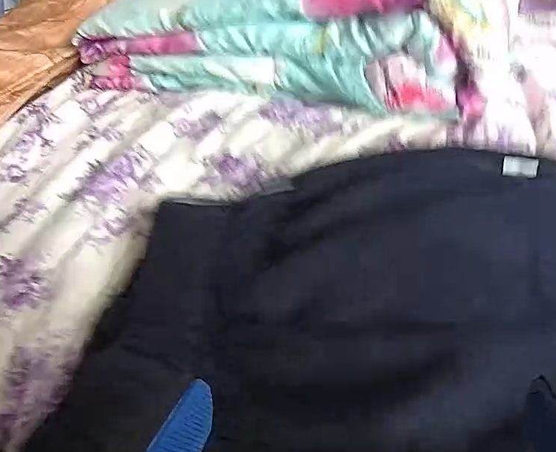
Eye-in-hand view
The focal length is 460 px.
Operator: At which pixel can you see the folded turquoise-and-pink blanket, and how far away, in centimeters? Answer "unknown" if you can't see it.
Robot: <312, 31>, 36.0 cm
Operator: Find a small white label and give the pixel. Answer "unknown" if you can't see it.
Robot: <520, 167>
